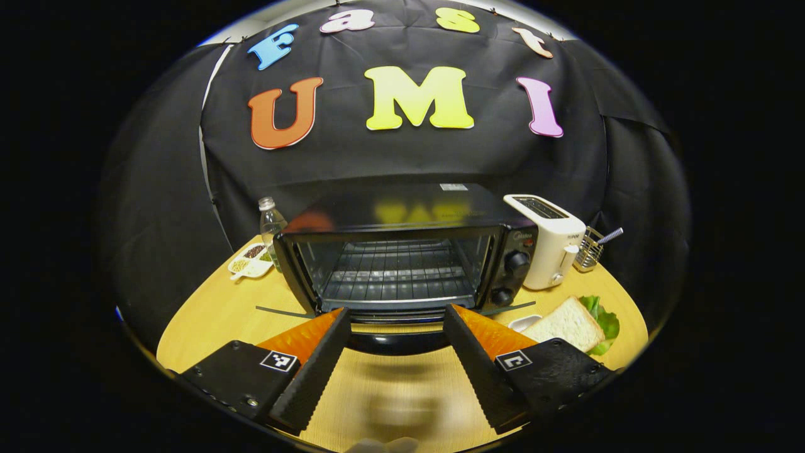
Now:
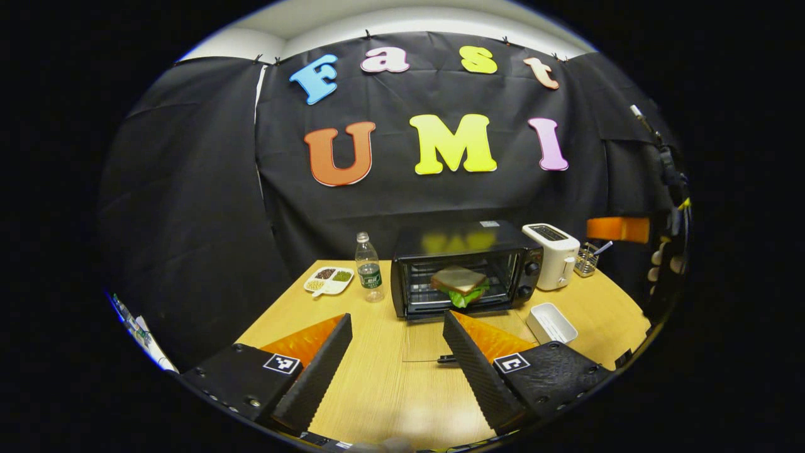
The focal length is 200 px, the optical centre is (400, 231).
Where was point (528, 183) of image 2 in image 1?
[514, 146]
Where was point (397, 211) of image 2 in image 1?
[342, 176]
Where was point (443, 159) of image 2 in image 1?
[403, 112]
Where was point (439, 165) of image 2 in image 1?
[397, 119]
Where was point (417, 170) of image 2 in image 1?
[369, 125]
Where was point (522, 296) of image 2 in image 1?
[497, 302]
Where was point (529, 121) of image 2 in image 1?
[518, 79]
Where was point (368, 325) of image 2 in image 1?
[278, 324]
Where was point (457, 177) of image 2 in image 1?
[421, 135]
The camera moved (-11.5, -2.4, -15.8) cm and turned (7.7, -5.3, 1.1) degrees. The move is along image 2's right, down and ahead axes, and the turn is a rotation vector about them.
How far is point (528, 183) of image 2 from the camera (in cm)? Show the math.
Same point in image 1: (514, 146)
Lens distortion: too large to triangulate
Depth by eye ≈ 69.8 cm
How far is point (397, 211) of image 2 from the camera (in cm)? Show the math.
Same point in image 1: (342, 176)
Lens distortion: too large to triangulate
Depth by eye ≈ 76.9 cm
